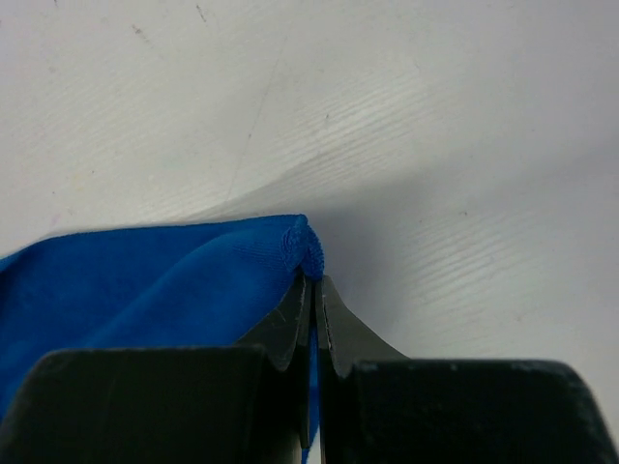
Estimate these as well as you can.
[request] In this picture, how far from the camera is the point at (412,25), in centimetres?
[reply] 20.6 centimetres
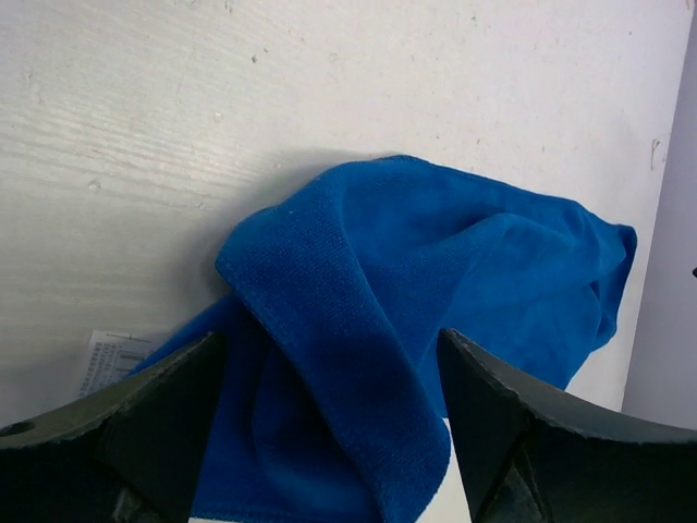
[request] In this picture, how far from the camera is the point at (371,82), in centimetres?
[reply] 19.7 centimetres
